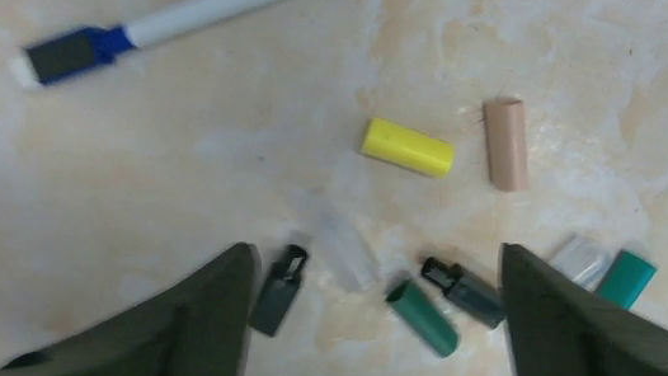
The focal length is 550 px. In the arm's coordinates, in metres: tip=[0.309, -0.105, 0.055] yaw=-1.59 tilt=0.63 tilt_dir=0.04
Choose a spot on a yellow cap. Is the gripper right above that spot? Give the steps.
Yellow cap: pixel (400, 145)
Going straight down, the gripper lands at: (383, 208)
Offset right in the image: about 0.006 m
Offset up in the image: about 0.024 m
Image right, in the arm's axes = (cos(yaw), sin(yaw)) = (cos(-1.59), sin(-1.59)) = (-0.019, -1.000)
Image up, in the arm's axes = (-sin(yaw), cos(yaw)) = (1.000, -0.019)
Move = offset right * image right + offset up * image up = 0.006 * (-0.019, -1.000) + 0.024 * (1.000, -0.019) = (0.024, -0.006) m
Goal = tip + move = (0.309, -0.105) + (0.024, -0.006) = (0.333, -0.111) m
Length of the move = sqrt(0.024^2 + (-0.006)^2) = 0.025 m
Lined up (within 0.02 m)? 0.025 >= 0.02, so no
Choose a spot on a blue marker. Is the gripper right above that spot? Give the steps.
Blue marker: pixel (52, 61)
Going straight down, the gripper lands at: (383, 208)
Offset right in the image: about -0.105 m
Offset up in the image: about 0.052 m
Image right, in the arm's axes = (cos(yaw), sin(yaw)) = (cos(-1.59), sin(-1.59)) = (-0.019, -1.000)
Image up, in the arm's axes = (-sin(yaw), cos(yaw)) = (1.000, -0.019)
Move = offset right * image right + offset up * image up = -0.105 * (-0.019, -1.000) + 0.052 * (1.000, -0.019) = (0.054, 0.104) m
Goal = tip + move = (0.309, -0.105) + (0.054, 0.104) = (0.363, -0.001) m
Length of the move = sqrt(0.054^2 + 0.104^2) = 0.117 m
Lined up (within 0.02 m)? 0.117 >= 0.02, so no
